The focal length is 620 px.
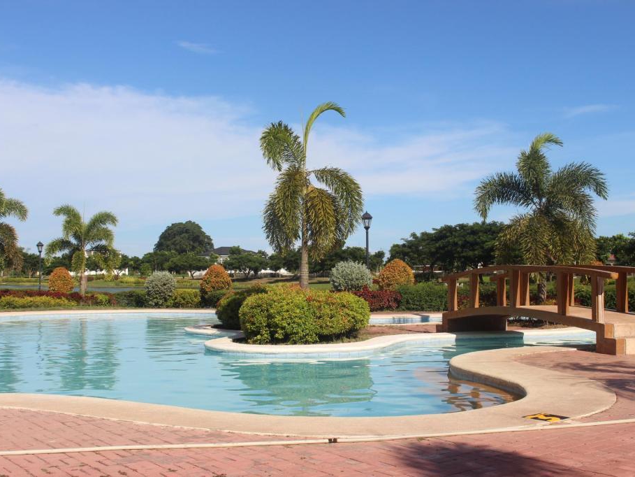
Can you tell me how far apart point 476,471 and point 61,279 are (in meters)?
33.9

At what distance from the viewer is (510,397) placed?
9.16 m

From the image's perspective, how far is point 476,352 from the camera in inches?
502

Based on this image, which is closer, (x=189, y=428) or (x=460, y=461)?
(x=460, y=461)

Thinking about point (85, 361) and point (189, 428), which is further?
point (85, 361)

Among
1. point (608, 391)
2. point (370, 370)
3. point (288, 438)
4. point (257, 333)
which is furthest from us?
point (257, 333)

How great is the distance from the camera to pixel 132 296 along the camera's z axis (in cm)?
3274

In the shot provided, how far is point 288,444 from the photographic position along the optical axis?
5.91 metres

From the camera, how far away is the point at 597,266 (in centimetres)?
1647

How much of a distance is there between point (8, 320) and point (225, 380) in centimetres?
1780

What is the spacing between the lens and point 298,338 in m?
15.5

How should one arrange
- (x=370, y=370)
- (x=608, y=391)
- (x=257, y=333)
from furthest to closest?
(x=257, y=333) → (x=370, y=370) → (x=608, y=391)

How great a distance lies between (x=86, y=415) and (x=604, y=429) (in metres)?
5.68

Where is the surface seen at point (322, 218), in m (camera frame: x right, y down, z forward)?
(0.14, -0.57, 17.95)

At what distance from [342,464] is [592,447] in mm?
2329

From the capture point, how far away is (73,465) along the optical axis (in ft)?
17.1

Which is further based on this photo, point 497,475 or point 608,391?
point 608,391

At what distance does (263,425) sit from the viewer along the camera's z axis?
21.7ft

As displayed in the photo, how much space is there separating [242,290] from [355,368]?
336 inches

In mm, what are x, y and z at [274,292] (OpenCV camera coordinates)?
(-1075, 1369, 15810)

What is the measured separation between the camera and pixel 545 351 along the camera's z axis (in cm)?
1323

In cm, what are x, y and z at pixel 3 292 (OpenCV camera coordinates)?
(-1569, 268, 3154)

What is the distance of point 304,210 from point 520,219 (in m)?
7.78
